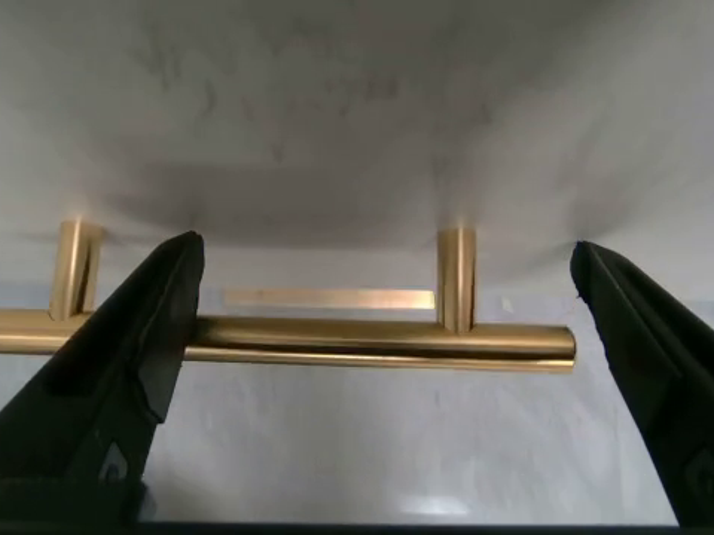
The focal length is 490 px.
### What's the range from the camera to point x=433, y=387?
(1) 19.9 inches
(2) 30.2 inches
1

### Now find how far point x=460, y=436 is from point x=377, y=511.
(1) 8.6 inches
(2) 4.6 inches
2

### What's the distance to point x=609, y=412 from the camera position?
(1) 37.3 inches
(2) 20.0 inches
2

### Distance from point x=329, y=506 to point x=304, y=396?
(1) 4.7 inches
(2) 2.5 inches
1

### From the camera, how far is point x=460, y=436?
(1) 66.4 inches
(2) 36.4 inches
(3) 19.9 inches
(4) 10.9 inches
3

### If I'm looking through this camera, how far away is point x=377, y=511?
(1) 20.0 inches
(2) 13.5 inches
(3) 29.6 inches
1

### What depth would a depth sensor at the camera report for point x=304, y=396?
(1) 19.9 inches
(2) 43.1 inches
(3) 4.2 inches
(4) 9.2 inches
1

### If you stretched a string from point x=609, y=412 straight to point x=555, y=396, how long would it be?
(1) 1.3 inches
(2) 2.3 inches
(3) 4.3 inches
2

